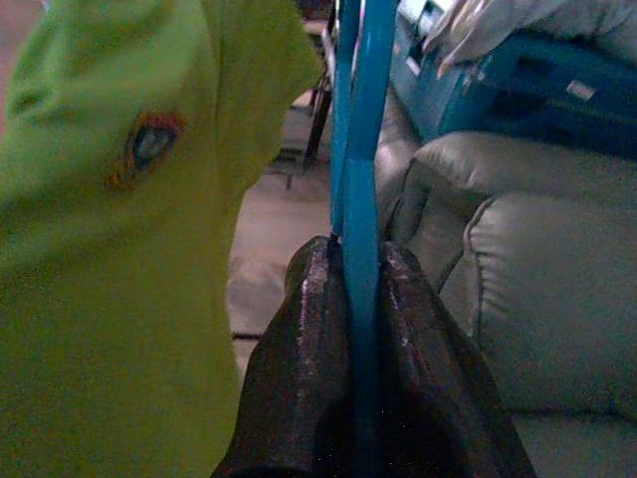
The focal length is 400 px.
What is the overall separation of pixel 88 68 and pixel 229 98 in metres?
0.09

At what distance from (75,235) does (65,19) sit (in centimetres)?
8.3

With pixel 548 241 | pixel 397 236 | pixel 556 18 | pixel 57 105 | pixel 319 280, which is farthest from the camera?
pixel 397 236

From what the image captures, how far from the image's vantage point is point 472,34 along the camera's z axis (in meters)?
0.60

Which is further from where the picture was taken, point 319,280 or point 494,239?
point 494,239

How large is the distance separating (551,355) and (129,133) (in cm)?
41.3

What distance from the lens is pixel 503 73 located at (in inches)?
23.94

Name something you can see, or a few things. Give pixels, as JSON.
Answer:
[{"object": "blue hanger", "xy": [363, 120]}]

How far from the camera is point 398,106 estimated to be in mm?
892

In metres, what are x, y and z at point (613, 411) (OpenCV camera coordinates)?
(0.303, 0.181, 0.411)

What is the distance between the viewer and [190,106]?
19.0cm

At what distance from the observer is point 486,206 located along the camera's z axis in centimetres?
48.9

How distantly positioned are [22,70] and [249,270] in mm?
922

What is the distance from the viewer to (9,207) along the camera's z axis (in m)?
0.15

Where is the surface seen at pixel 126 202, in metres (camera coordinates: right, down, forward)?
(-0.091, -0.016, 0.191)

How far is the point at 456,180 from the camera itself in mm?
563

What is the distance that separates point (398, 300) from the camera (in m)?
0.07
